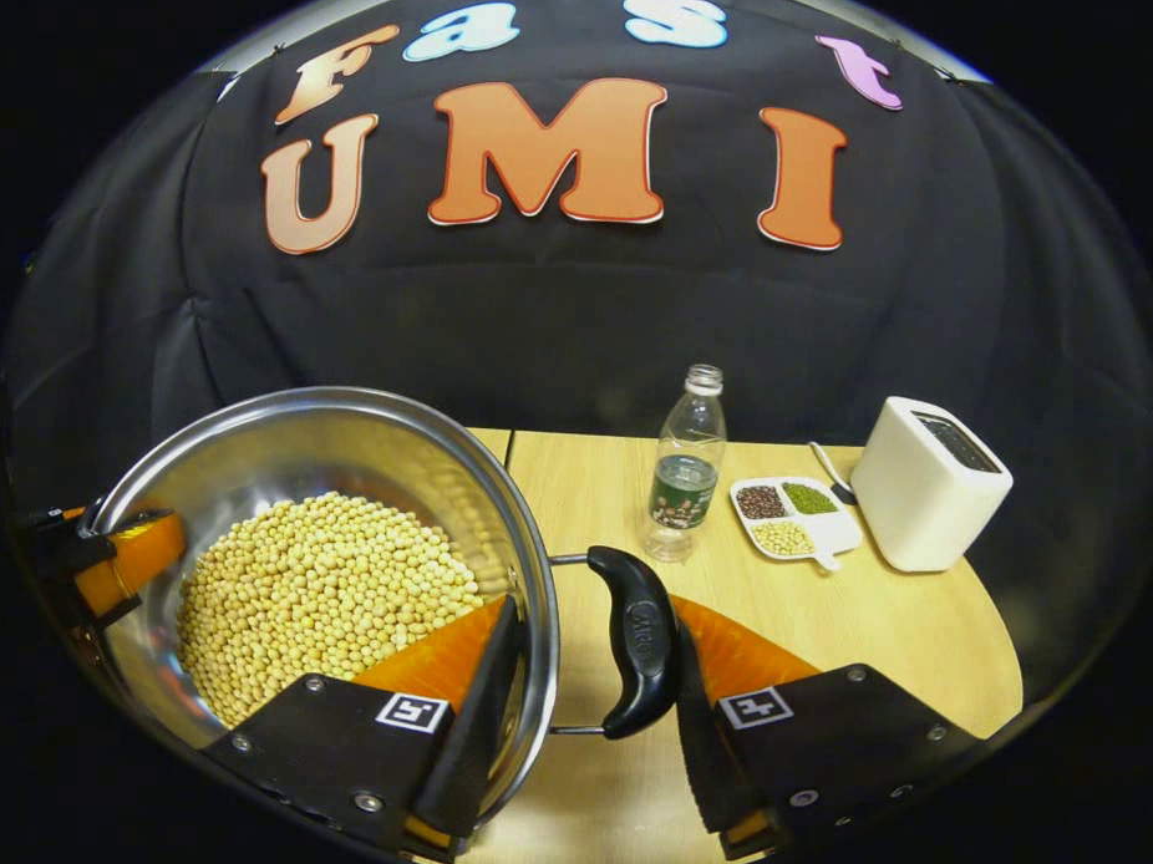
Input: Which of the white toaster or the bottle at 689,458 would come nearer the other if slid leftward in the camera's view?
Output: the white toaster
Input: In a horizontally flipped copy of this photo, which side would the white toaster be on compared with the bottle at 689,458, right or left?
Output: left
